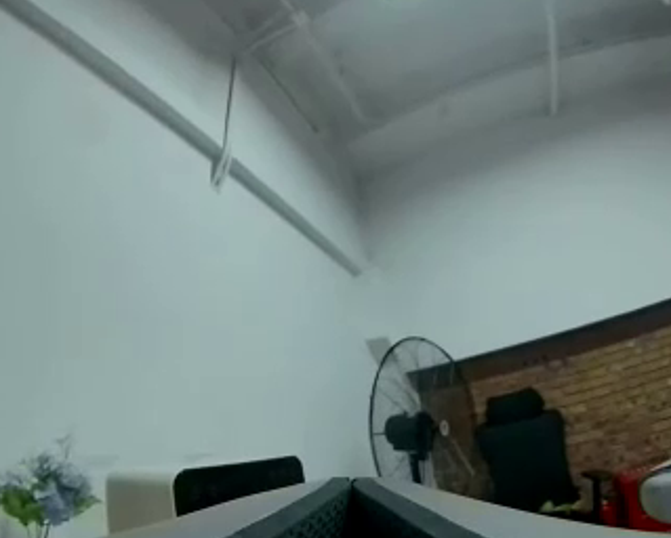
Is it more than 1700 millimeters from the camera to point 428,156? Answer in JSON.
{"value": true}
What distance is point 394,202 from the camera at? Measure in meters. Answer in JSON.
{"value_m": 2.484}
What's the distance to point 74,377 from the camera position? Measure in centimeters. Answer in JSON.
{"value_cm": 53.0}
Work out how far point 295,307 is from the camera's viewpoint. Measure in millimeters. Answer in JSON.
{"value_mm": 1397}
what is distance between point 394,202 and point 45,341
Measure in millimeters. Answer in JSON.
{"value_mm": 2330}
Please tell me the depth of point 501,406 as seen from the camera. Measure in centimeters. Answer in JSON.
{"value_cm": 158.4}
